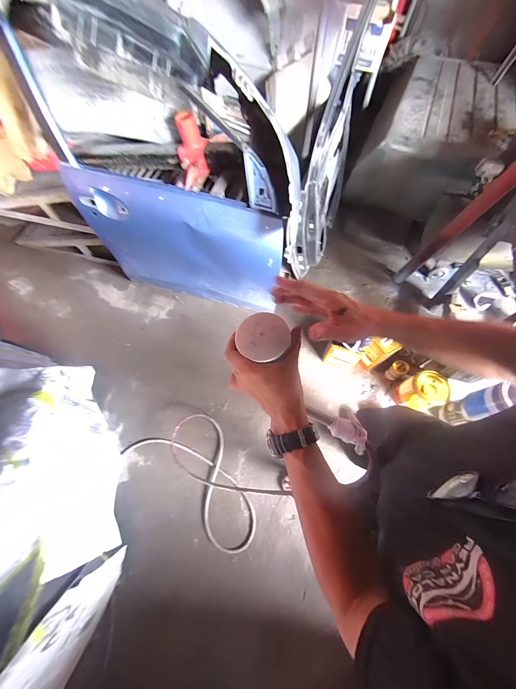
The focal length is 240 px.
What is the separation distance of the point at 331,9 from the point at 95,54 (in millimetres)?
1427

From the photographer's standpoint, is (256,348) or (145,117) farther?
(145,117)

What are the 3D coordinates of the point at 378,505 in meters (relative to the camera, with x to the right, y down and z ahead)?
(0.198, 0.264, 0.400)

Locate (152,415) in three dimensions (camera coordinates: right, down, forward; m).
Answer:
(-0.611, 0.413, 1.420)

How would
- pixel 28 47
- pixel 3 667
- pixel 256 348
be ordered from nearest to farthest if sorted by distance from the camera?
pixel 256 348 < pixel 3 667 < pixel 28 47

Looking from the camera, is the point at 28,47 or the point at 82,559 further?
the point at 28,47

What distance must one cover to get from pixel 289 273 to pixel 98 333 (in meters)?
1.322

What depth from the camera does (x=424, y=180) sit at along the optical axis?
61.77 inches

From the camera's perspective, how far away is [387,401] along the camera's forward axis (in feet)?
4.345

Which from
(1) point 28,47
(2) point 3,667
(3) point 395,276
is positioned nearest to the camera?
(2) point 3,667

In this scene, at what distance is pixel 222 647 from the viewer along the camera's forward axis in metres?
1.004

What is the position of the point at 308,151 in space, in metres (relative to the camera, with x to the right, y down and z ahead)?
(0.238, -0.919, 1.160)

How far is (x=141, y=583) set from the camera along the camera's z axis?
1101 mm

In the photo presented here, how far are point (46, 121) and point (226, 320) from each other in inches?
45.63

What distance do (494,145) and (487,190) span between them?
56.4cm

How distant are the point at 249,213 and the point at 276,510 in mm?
1376

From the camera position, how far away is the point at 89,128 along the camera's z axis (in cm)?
105.9

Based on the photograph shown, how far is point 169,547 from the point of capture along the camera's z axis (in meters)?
1.172

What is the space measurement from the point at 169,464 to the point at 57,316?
125.5cm

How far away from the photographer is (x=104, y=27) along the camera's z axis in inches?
25.50

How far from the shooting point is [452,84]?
1653mm

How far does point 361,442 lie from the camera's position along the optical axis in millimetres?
419
